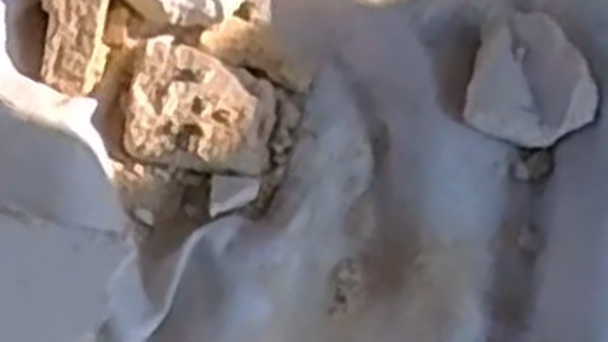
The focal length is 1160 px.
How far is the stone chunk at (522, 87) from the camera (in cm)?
59.1
